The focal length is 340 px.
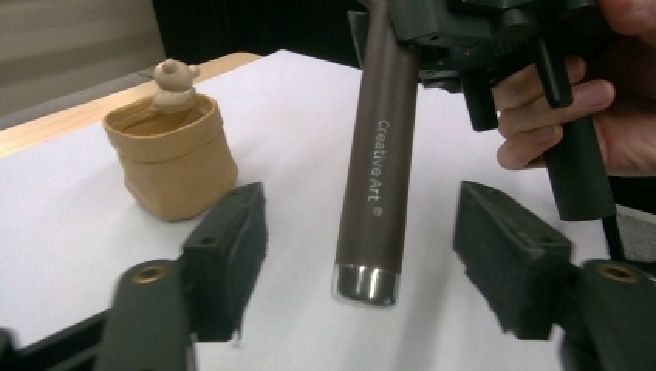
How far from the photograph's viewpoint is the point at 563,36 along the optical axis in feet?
0.44

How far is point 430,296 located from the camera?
22.5cm

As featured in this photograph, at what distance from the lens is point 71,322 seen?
0.634 feet

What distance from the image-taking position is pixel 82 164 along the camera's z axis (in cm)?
30.6

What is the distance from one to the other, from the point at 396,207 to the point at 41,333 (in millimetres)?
218

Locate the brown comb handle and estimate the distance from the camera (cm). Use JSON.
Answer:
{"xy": [379, 169], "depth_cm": 9.3}

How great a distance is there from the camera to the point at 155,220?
0.26 meters

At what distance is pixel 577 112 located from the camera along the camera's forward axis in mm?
147

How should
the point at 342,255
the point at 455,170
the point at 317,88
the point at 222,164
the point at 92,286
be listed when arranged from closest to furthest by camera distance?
the point at 342,255 < the point at 92,286 < the point at 222,164 < the point at 455,170 < the point at 317,88

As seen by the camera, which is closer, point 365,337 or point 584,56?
point 584,56

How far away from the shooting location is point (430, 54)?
0.395ft

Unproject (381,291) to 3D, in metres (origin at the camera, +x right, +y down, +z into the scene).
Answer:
(0.013, 0.027, 0.085)

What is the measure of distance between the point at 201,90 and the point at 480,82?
38.5 cm

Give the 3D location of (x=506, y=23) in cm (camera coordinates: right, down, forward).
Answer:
(6.0, -5.5, 11.3)

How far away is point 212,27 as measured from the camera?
1.20m

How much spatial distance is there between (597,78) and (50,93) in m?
1.61

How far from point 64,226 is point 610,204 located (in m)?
0.34

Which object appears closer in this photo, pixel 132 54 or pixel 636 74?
pixel 636 74
